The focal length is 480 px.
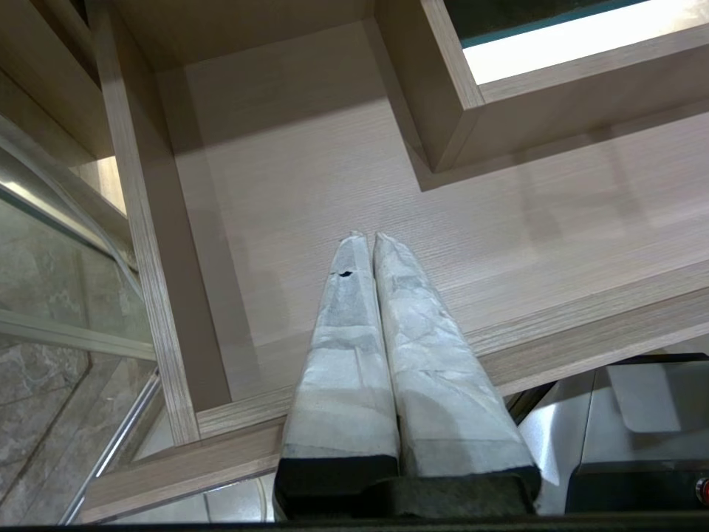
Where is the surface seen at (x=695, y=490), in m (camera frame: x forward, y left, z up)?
(0.444, -0.307, -0.203)

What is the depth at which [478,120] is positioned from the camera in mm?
403

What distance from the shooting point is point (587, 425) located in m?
0.453

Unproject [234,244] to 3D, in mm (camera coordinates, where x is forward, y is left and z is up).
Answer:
(456, 115, 20)

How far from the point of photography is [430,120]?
0.451m

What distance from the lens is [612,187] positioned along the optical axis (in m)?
0.496

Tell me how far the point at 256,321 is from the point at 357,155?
19.4 centimetres

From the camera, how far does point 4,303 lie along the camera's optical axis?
346 mm

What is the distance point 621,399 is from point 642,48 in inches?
12.01

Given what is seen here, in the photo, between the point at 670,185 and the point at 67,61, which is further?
the point at 670,185

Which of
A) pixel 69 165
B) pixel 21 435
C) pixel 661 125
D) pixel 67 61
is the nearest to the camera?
pixel 67 61

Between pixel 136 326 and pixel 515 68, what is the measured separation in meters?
0.548

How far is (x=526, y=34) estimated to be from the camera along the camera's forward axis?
0.580m

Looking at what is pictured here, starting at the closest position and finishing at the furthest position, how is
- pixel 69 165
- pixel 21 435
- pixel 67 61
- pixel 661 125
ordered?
pixel 67 61 < pixel 69 165 < pixel 661 125 < pixel 21 435

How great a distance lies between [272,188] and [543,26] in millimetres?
385

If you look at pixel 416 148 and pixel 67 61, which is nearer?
pixel 67 61

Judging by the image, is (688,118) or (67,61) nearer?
(67,61)

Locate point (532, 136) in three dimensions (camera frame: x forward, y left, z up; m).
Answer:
(0.474, -0.171, 0.124)

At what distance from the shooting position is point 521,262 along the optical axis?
470mm

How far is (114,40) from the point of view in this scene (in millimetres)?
370

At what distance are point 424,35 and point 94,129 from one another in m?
0.337

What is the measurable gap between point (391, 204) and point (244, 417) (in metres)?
0.258

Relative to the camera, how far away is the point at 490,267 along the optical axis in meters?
0.467
